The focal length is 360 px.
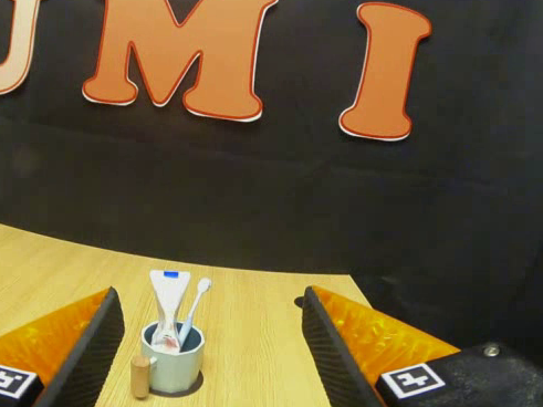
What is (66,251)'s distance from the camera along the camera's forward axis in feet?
2.245

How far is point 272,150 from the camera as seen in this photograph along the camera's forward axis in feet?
2.208

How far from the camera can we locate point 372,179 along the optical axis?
712 mm

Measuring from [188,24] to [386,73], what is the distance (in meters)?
0.392

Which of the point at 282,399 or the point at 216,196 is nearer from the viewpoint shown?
the point at 282,399

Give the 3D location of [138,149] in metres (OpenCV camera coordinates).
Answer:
(-0.260, -0.116, 0.656)

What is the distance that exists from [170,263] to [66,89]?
475 millimetres

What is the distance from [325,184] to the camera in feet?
2.333

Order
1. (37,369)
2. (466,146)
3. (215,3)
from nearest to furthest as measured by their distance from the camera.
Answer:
(37,369) < (215,3) < (466,146)

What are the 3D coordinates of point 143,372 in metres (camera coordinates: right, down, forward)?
(-0.136, 0.232, 0.357)

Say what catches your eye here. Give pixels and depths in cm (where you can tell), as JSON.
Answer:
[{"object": "dark round coaster", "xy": [191, 389], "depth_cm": 40.8}, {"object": "small tan wooden cylinder", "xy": [138, 377], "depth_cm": 35.8}, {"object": "slim white toothbrush", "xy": [195, 305]}]

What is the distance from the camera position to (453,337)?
0.750 metres

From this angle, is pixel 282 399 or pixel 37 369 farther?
pixel 282 399

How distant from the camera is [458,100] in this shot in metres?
0.651

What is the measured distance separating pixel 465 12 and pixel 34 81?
3.092ft

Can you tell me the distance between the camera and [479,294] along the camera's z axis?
2.302ft

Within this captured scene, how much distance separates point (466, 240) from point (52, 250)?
914 millimetres

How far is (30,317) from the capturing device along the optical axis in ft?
1.460
